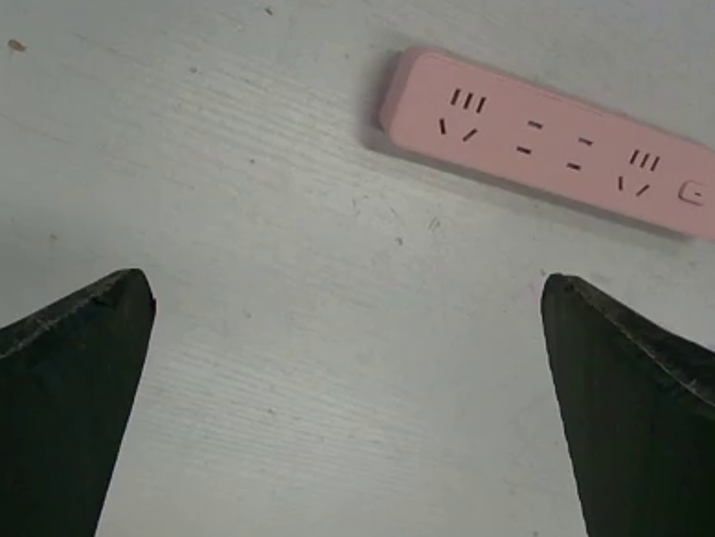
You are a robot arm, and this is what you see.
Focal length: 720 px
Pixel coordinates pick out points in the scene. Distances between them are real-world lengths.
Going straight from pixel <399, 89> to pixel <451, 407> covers one hundred sixty-one millimetres.
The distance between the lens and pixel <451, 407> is three hundred sixty-nine millimetres.
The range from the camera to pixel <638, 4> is three hundred seventy-two millimetres.
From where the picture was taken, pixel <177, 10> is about three hundred five millimetres away.
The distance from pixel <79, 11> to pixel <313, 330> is one hundred seventy-two millimetres.
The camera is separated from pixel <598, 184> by three hundred forty-five millimetres.
